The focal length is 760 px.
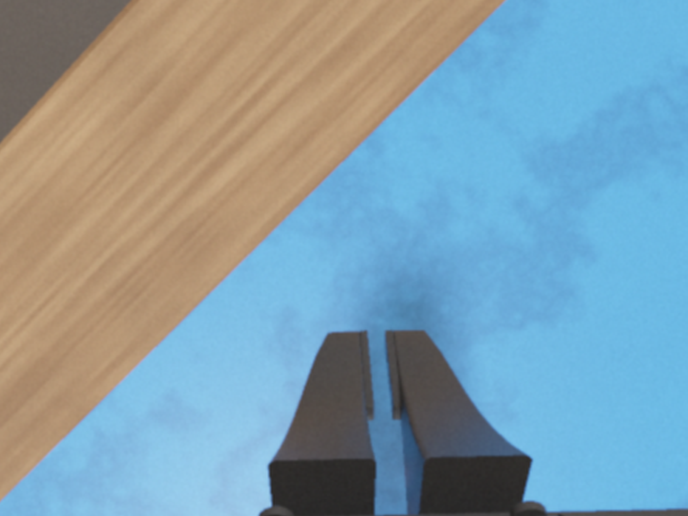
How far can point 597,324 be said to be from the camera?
11.10 inches

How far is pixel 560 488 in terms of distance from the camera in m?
0.302

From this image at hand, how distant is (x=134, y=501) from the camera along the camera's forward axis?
28.7 cm

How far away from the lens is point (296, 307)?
270 mm

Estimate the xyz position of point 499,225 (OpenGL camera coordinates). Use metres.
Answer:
(0.054, 0.011, -0.267)

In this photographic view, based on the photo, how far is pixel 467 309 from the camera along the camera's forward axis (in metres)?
0.276

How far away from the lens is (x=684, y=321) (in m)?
0.285

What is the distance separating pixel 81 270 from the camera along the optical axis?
0.851ft

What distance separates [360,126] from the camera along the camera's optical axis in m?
0.253

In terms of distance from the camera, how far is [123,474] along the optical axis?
283 millimetres
